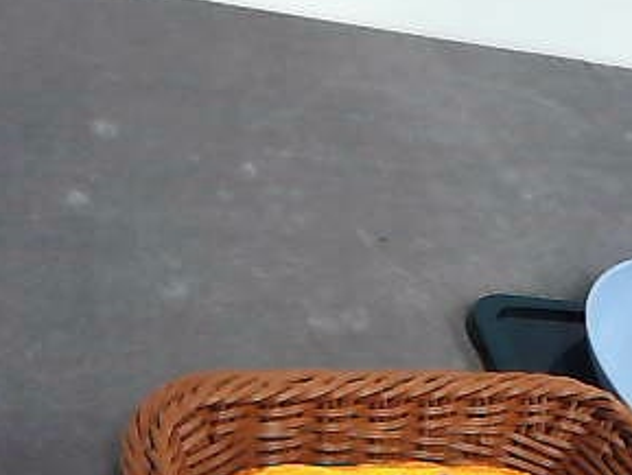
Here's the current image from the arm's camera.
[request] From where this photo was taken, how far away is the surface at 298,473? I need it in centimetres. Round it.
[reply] 32 cm from the camera.
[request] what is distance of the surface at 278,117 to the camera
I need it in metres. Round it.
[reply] About 0.65 m from the camera.
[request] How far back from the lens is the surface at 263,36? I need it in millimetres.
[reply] Close to 741 mm.
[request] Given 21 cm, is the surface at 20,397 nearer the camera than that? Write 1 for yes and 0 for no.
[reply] 0
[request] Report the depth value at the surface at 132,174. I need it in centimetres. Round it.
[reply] Close to 55 cm.
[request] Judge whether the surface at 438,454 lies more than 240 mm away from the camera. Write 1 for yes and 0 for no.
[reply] 1
